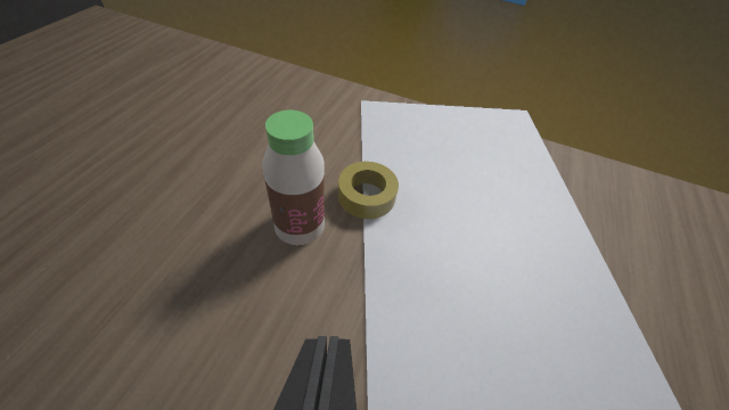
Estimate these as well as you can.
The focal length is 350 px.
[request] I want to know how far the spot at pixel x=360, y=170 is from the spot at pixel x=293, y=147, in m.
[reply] 0.115 metres
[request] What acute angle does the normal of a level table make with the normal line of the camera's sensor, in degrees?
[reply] 39°
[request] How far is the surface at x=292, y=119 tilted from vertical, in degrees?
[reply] 90°
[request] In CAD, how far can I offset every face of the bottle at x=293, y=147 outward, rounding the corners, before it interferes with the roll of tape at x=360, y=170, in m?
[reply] 0.020 metres
